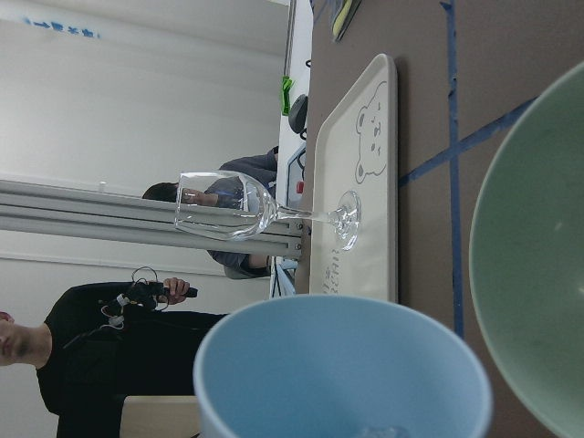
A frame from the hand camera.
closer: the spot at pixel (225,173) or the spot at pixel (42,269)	The spot at pixel (225,173)
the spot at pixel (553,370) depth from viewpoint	17 cm
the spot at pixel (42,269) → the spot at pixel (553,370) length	253 cm
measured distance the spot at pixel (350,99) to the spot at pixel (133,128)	231 cm
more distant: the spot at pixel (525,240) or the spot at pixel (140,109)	The spot at pixel (140,109)
